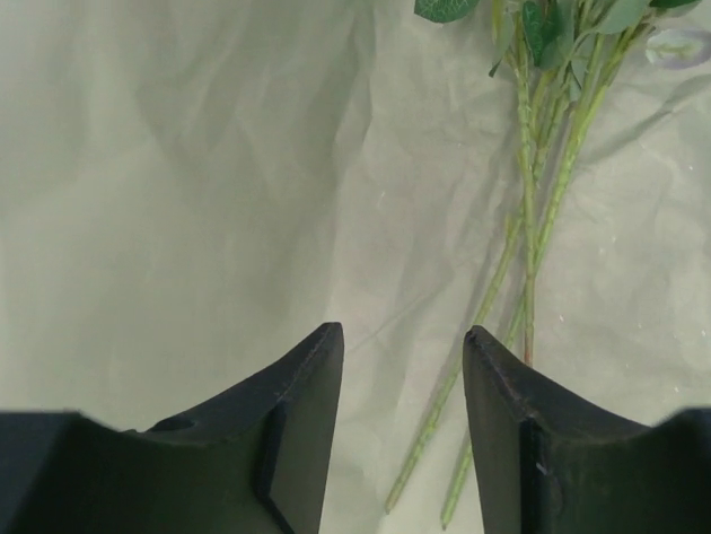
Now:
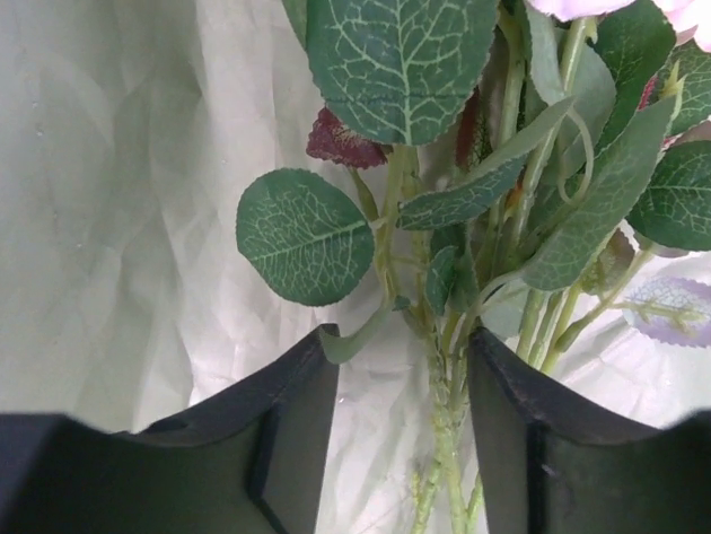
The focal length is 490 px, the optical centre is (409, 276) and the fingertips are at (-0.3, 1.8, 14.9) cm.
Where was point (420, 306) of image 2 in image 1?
[517, 49]
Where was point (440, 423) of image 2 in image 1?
[526, 163]
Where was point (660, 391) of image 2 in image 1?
[685, 176]
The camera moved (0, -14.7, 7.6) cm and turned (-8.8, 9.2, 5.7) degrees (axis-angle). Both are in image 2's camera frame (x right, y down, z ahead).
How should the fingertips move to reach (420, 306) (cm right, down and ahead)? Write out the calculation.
Match in image 1: (517, 49)
Lens distortion: small
With the camera's turn undone = (517, 49) rotated by (8.8, -9.2, -5.7) degrees = (414, -51)
Parallax in y = -51 - 306 = -357 px
Pixels from centre = -51 - 276 = -327 px
Depth = (focal length · move down - pixels from centre · move ahead) / parallax = (490 · (-14.7) - (-327) · 7.6) / (-357) = (-7203 - (-2485.2)) / (-357) = -4717.8 / (-357) = 13.2 cm
Right of the camera = (x - centre x) · depth / focal length = (420 - 409) · 13.2 / 490 = 0.3 cm
Down from the camera = (y - centre y) · depth / focal length = (306 - 276) · 13.2 / 490 = 0.8 cm
Offset = (right, down, depth) - fingertips = (0.3, 0.8, 13.2) - (-0.3, 1.8, 14.9) = (0.6, -1.0, -1.7) cm
Would closing now pinch that exact spot? no
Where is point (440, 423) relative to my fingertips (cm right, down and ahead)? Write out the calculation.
Match in image 1: (526, 163)
Lens distortion: small
With the camera's turn undone = (526, 163) rotated by (8.8, -9.2, -5.7) degrees = (433, 76)
Parallax in y = 76 - 423 = -347 px
Pixels from centre = 76 - 276 = -200 px
Depth = (focal length · move down - pixels from centre · move ahead) / parallax = (490 · (-14.7) - (-200) · 7.6) / (-347) = (-7203 - (-1520)) / (-347) = -5683 / (-347) = 16.4 cm
Right of the camera = (x - centre x) · depth / focal length = (440 - 409) · 16.4 / 490 = 1.0 cm
Down from the camera = (y - centre y) · depth / focal length = (423 - 276) · 16.4 / 490 = 4.9 cm
Offset = (right, down, depth) - fingertips = (1.0, 4.9, 16.4) - (-0.3, 1.8, 14.9) = (1.3, 3.1, 1.5) cm
Would closing now pinch that exact spot? no
